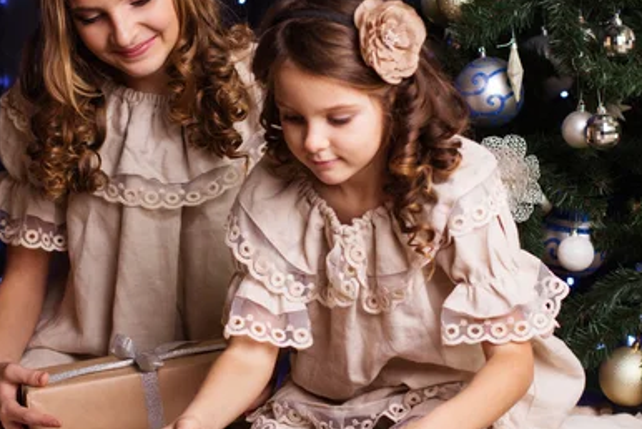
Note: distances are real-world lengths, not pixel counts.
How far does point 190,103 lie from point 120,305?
357mm

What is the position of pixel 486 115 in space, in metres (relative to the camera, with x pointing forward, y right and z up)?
(2.55, 0.32, 0.19)

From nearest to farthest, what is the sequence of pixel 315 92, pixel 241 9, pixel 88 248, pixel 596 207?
1. pixel 315 92
2. pixel 88 248
3. pixel 596 207
4. pixel 241 9

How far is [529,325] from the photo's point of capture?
1.85 m

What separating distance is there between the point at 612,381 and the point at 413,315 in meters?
0.91

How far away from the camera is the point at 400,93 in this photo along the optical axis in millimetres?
1835

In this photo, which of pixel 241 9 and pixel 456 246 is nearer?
pixel 456 246

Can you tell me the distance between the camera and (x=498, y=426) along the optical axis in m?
1.96

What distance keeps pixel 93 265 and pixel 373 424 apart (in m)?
0.58

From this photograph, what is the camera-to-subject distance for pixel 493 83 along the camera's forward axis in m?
2.53

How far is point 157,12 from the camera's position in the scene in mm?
2065

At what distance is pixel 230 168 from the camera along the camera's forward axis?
220 cm

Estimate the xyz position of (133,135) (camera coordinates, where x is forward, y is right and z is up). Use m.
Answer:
(2.17, -0.31, 0.13)

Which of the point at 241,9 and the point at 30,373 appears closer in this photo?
the point at 30,373

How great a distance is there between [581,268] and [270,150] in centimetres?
94

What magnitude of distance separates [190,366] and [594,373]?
4.05 feet

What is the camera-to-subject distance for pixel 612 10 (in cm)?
254

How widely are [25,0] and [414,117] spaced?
184cm

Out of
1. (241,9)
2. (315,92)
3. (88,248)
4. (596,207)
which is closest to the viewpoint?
(315,92)

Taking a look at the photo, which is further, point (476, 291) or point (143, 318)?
point (143, 318)

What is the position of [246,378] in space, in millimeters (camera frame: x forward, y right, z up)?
(1885, -107, -236)

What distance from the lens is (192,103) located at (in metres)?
2.16

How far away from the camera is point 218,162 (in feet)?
7.16
